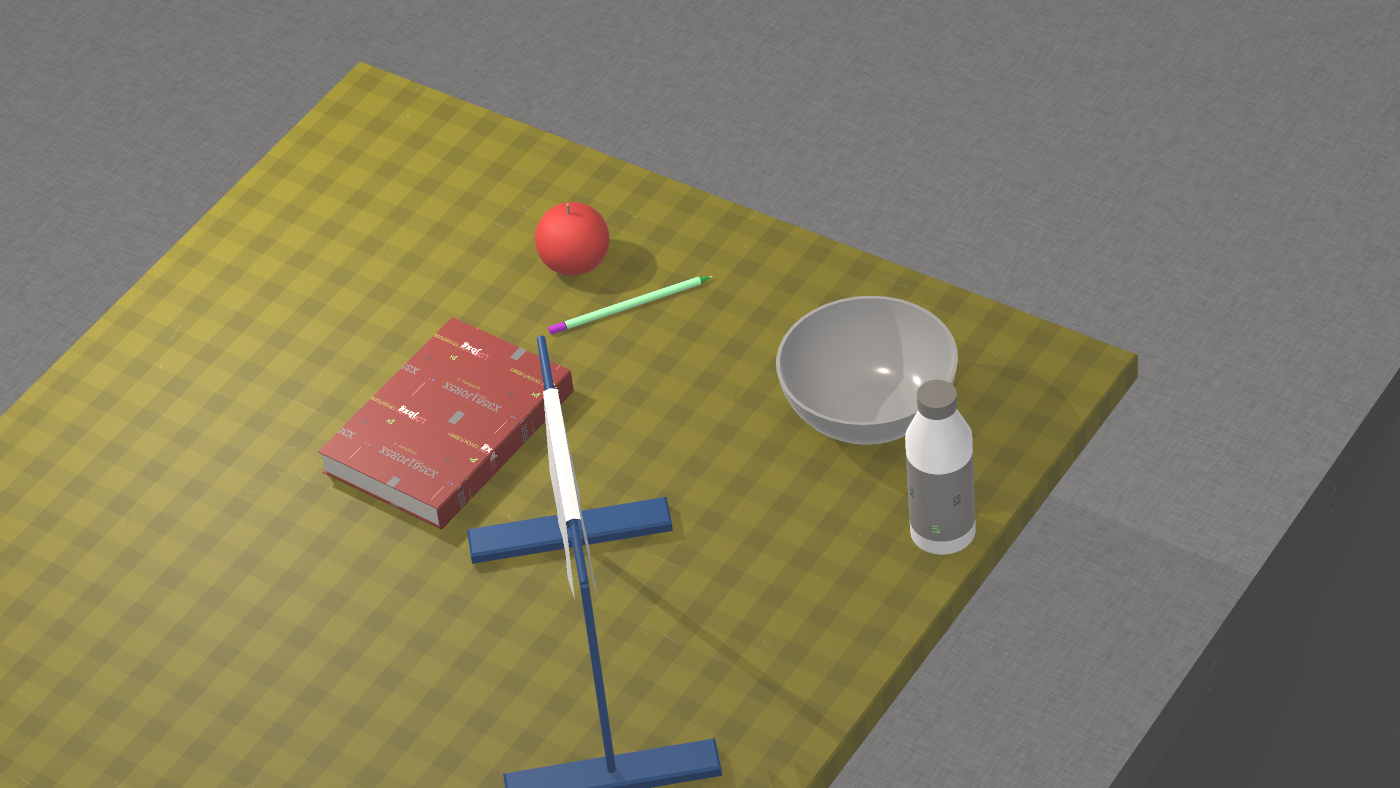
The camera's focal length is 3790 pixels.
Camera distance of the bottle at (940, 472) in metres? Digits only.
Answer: 2.89
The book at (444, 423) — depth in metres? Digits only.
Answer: 3.06
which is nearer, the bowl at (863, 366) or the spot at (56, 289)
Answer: bowl at (863, 366)
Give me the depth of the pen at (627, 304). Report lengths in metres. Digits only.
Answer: 3.17
